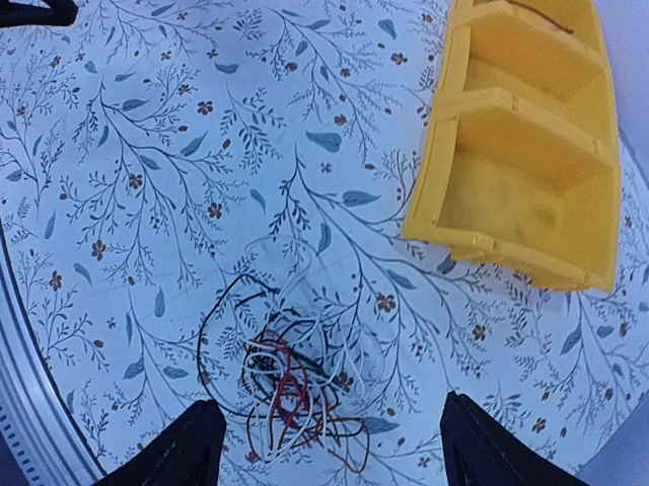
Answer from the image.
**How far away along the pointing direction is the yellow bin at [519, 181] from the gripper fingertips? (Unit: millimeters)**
231 millimeters

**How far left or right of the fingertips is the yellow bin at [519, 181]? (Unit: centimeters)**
18.8 centimeters to the right

